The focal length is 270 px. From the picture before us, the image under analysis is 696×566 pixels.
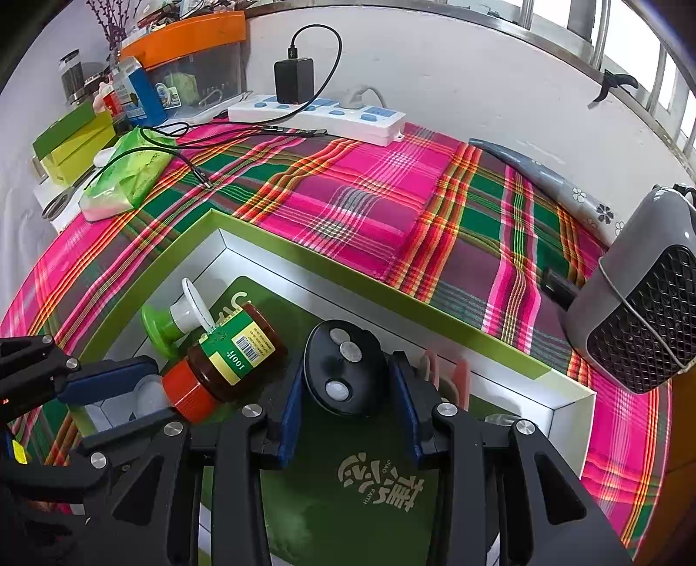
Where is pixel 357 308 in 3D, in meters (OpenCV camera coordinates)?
(0.006, 0.008, 0.137)

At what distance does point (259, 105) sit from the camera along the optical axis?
289 millimetres

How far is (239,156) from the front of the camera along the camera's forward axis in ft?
0.819

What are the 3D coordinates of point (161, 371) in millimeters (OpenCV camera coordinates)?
(-103, 44, 118)

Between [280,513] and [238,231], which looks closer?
[280,513]

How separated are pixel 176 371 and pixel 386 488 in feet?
0.346

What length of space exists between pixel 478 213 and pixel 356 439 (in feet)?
0.661

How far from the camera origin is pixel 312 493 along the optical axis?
9.3 centimetres

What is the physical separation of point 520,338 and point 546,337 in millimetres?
22

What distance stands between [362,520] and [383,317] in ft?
0.327

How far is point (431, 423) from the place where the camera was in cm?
7.2

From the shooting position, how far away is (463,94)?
325 mm

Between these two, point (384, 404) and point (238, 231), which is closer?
point (384, 404)

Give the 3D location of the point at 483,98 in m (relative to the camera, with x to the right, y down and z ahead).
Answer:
(0.228, -0.320, 0.313)

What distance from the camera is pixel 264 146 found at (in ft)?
0.857

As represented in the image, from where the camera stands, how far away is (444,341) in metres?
0.118

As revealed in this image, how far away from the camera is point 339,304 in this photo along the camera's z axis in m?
0.142

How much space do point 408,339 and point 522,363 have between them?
5.9 centimetres

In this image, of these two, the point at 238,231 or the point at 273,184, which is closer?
the point at 238,231

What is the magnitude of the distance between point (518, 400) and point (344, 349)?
3.94 inches

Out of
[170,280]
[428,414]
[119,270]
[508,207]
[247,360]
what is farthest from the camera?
[508,207]

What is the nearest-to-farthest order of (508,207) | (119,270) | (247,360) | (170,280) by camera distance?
(247,360) → (170,280) → (119,270) → (508,207)

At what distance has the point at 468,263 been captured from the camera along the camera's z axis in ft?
0.545
